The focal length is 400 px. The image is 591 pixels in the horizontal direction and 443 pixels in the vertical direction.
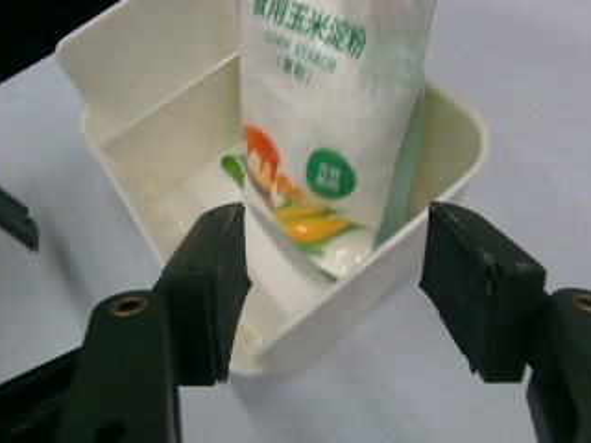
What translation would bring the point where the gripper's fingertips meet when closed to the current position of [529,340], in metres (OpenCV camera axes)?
(0.029, 0.013, -0.040)

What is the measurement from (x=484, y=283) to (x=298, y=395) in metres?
0.16

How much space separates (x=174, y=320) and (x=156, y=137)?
0.20 m

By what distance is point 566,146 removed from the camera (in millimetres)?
236

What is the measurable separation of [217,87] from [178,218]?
9.0 centimetres

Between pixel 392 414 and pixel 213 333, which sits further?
pixel 392 414

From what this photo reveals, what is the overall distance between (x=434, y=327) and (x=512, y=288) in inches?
5.75

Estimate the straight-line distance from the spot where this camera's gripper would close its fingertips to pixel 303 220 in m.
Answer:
0.11

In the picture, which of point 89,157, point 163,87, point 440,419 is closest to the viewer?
point 440,419

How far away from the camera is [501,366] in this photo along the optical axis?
0.246 ft

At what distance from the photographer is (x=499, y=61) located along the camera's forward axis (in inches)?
11.06

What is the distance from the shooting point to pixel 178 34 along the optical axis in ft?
0.92

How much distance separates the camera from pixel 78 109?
1.214 feet

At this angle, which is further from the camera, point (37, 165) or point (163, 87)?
point (37, 165)

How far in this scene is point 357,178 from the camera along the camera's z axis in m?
0.20

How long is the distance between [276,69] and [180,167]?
0.12 meters

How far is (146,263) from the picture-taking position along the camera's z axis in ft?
0.89

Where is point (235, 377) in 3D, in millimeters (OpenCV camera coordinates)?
(-33, 85, 220)

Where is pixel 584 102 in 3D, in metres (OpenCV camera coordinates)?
(0.185, -0.076, 0.247)

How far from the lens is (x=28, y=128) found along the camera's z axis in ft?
1.23

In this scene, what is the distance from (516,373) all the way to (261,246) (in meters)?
0.19

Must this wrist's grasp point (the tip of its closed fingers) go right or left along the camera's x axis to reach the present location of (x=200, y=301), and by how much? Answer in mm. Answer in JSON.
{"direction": "left", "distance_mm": 31}

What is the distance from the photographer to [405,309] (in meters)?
0.21

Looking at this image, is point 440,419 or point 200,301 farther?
point 440,419

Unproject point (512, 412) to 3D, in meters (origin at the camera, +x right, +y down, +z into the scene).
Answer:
(0.100, 0.088, 0.179)

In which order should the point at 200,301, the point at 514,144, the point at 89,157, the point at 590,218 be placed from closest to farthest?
the point at 200,301, the point at 590,218, the point at 514,144, the point at 89,157

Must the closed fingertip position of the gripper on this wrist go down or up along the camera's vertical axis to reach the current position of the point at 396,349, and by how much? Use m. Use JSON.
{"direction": "down", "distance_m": 0.058}
